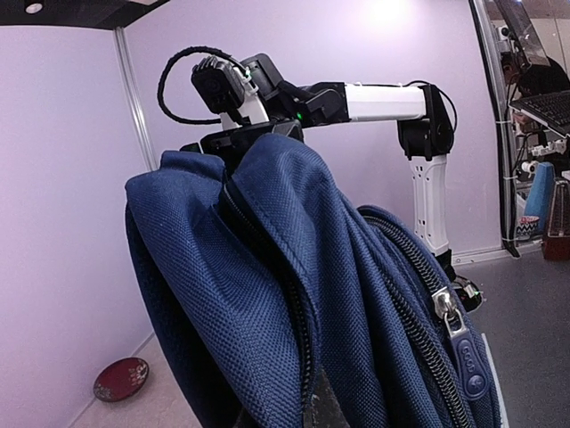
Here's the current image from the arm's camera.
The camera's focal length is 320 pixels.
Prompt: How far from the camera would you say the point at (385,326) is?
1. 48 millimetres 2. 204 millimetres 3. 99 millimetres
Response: 3

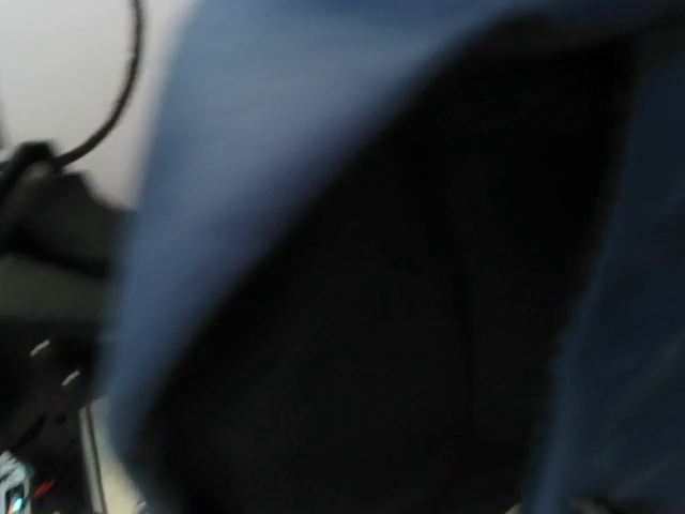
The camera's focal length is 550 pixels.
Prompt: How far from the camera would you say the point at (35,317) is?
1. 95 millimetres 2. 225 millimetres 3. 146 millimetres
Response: 3

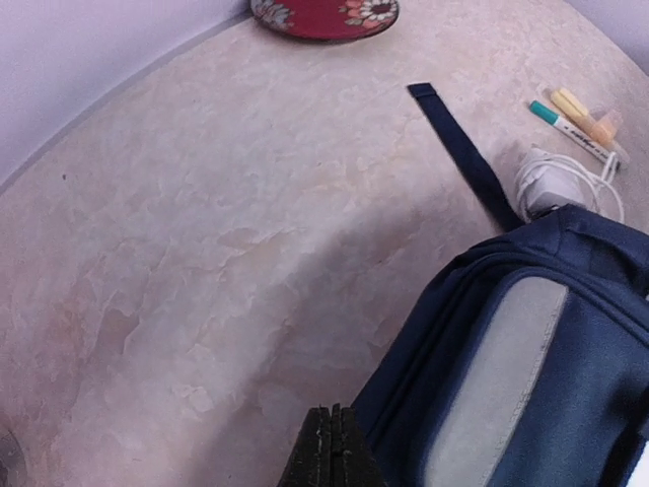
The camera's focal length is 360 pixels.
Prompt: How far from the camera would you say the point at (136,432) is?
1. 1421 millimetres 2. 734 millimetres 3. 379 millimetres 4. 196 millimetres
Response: 4

